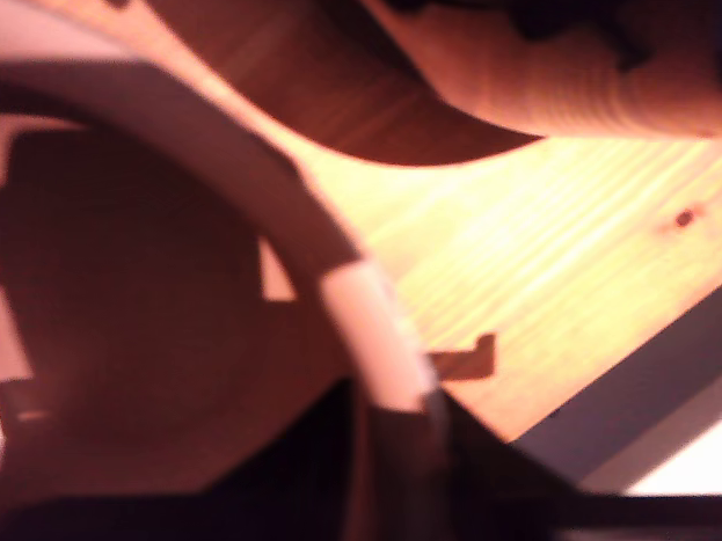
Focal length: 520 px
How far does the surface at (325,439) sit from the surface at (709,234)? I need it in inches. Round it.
Around 7 inches
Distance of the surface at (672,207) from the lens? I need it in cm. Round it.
Around 20 centimetres
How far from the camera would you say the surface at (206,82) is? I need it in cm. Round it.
Around 17 centimetres
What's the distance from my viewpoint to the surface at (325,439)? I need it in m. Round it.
Around 0.10 metres
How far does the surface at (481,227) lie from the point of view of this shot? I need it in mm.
Around 197 millimetres
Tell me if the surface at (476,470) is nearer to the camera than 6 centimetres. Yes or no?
No
